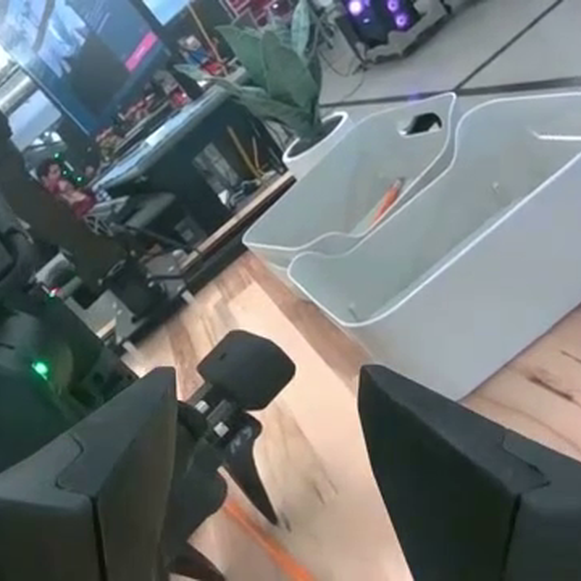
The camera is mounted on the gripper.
distance, fingertips to the bin at pixel (536, 217) ... 22.5cm.
